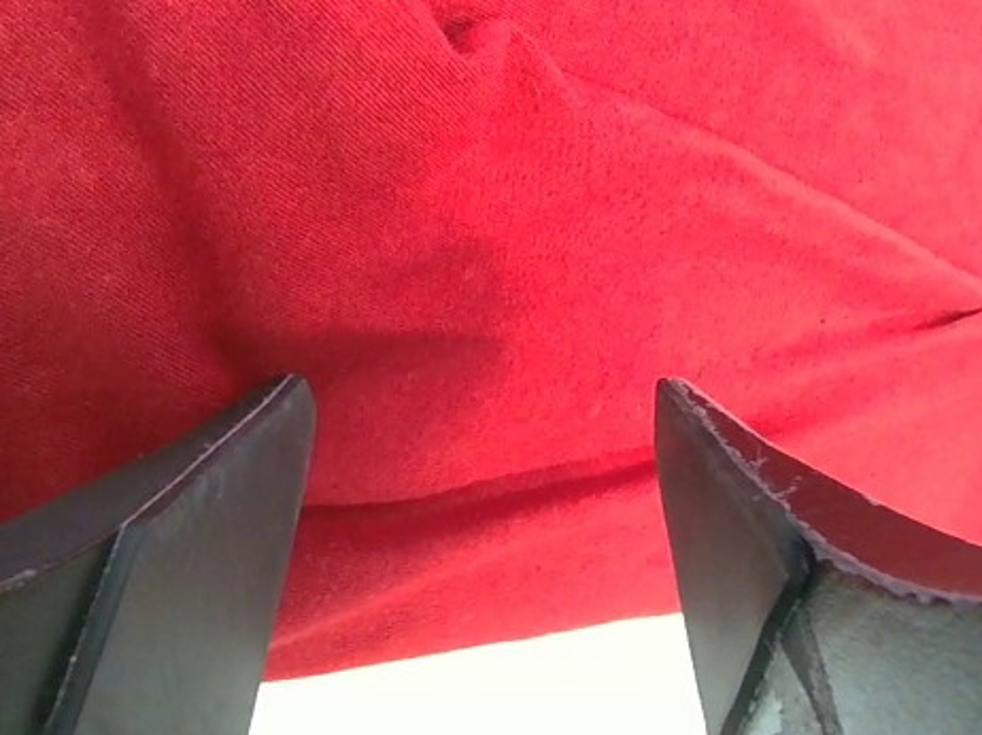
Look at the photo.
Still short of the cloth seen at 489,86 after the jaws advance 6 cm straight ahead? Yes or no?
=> no
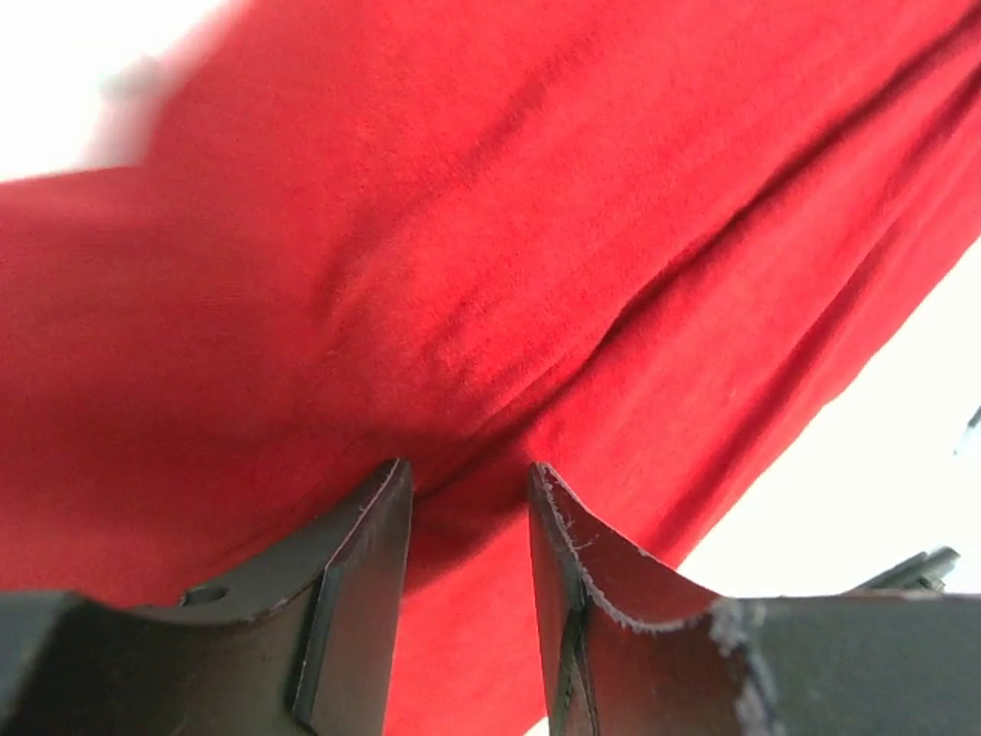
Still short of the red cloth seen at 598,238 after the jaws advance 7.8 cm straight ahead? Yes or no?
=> no
